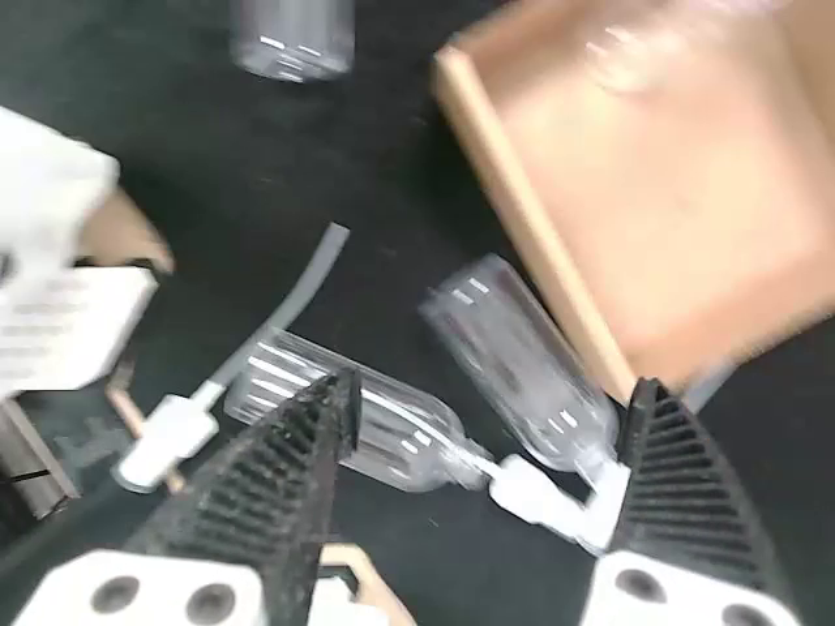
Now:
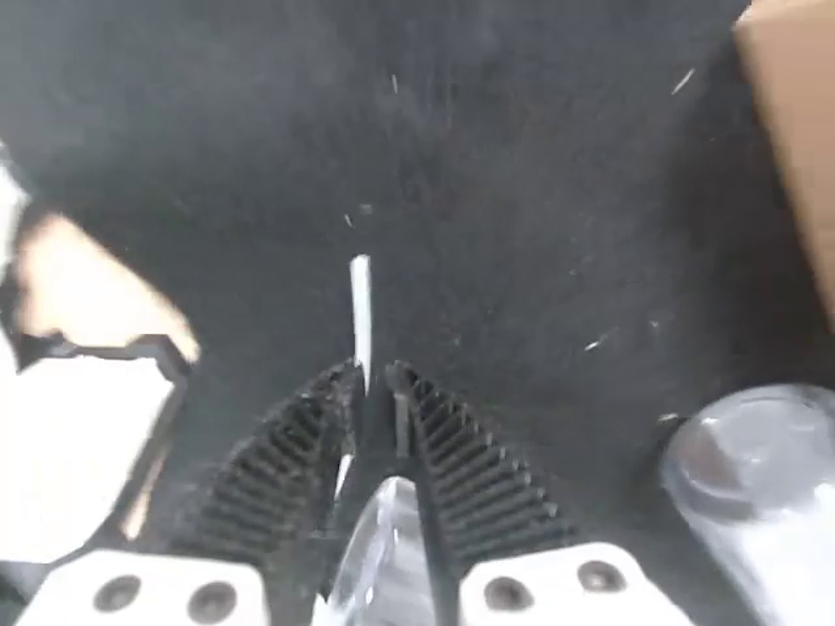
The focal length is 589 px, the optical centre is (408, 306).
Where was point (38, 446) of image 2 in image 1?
[60, 318]
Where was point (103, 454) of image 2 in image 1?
[98, 324]
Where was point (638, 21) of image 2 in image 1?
[377, 82]
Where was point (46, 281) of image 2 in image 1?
[69, 226]
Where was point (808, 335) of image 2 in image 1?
[489, 236]
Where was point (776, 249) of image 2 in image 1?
[463, 190]
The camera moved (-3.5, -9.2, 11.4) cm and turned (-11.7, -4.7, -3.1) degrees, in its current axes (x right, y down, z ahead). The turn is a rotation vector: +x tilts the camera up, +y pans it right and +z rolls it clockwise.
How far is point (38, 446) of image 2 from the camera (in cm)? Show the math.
In image 1: (60, 318)
Lens distortion: small
Without the rotation = (60, 318) rotated by (11.7, 4.7, 3.1) degrees = (119, 181)
Disparity in y = 181 − 446 = -265 px
Pixels from centre = 181 − 306 = -125 px
Depth = (focal length × move down − pixels from centre × move ahead) ÷ disparity = (589 × (-9.2) − (-125) × 11.4) ÷ (-265) = (-5418.8 − (-1425)) ÷ (-265) = -3993.8 ÷ (-265) = 15.1 cm
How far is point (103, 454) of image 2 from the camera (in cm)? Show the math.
In image 1: (98, 324)
Lens distortion: small
Without the rotation = (98, 324) rotated by (11.7, 4.7, 3.1) degrees = (155, 189)
Disparity in y = 189 − 454 = -265 px
Pixels from centre = 189 − 306 = -117 px
Depth = (focal length × move down − pixels from centre × move ahead) ÷ disparity = (589 × (-9.2) − (-117) × 11.4) ÷ (-265) = (-5418.8 − (-1333.8)) ÷ (-265) = -4085 ÷ (-265) = 15.4 cm
